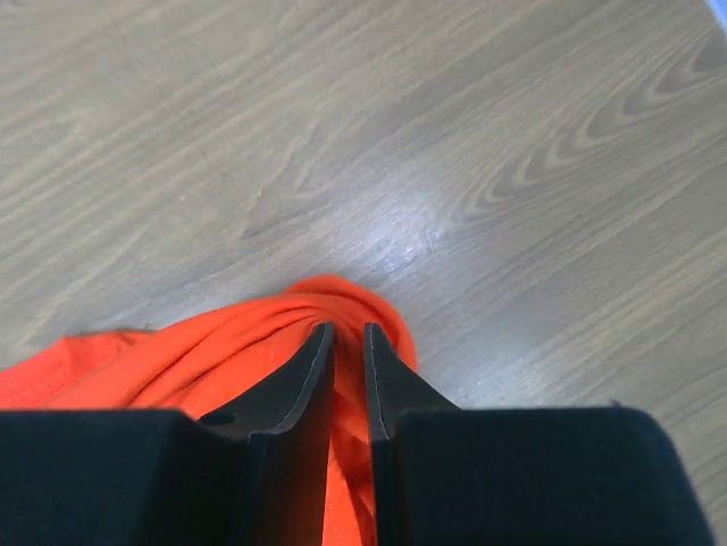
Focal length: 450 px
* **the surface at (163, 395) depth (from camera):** 9.2 inches
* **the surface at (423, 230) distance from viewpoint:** 10.1 inches
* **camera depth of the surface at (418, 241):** 10.1 inches
